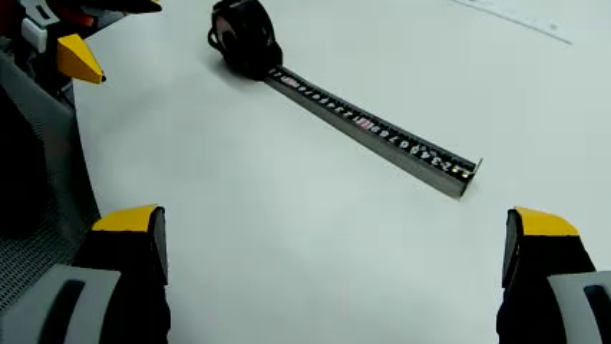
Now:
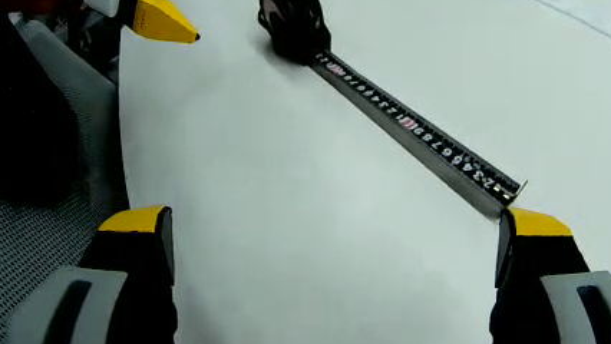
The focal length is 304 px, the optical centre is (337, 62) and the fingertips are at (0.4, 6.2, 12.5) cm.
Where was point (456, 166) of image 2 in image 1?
[415, 156]
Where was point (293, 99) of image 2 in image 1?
[250, 112]
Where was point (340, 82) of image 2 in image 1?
[295, 93]
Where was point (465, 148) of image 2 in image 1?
[420, 139]
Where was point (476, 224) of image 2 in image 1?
[443, 206]
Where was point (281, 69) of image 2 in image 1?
[235, 85]
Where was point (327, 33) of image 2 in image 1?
[279, 49]
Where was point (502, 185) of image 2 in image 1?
[460, 166]
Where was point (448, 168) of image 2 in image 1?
[408, 159]
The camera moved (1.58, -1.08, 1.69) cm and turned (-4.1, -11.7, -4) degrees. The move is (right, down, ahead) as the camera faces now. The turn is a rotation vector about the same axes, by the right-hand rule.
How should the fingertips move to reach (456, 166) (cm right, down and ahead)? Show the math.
Same point in image 1: (415, 156)
Lens distortion: too large to triangulate
Estimated depth ~ 19.4 cm
Right of the camera ~ 8.4 cm
Down from the camera ~ 7.4 cm
Offset = (right, down, depth) - fingertips = (8.4, 7.4, 19.4) - (0.4, 6.2, 12.5) = (8.0, 1.2, 6.9) cm
If I closed now, would that point be between the fingertips? no
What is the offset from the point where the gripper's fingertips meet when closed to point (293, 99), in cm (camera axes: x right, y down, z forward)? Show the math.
Same point in image 1: (250, 112)
Lens distortion: too large to triangulate
Estimated depth ~ 28.5 cm
Right of the camera = (x - centre x) * depth / focal length = (293 - 337) * 28.5 / 304 = -4.1 cm
Down from the camera = (y - centre y) * depth / focal length = (99 - 62) * 28.5 / 304 = 3.5 cm
Offset = (right, down, depth) - fingertips = (-4.1, 3.5, 28.5) - (0.4, 6.2, 12.5) = (-4.5, -2.7, 16.0) cm
If I closed now, would that point be between the fingertips? no
